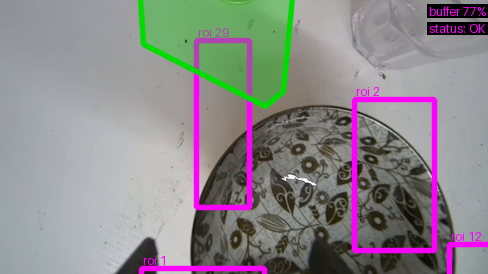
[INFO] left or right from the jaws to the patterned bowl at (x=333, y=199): Right.
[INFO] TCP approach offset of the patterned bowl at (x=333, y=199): 60 millimeters.
